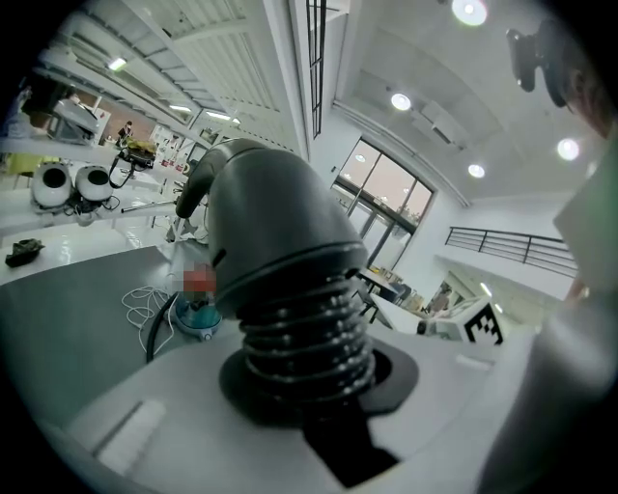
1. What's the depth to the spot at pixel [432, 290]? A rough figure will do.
I'd estimate 493 centimeters.
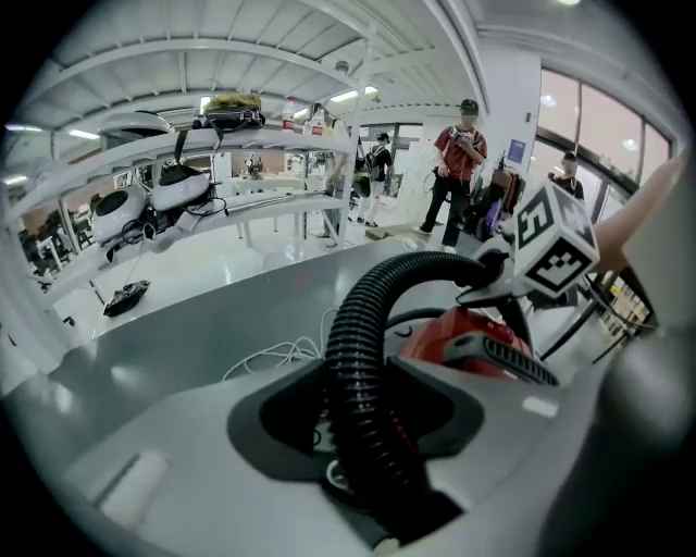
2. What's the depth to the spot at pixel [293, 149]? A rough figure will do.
I'd estimate 109 centimeters.
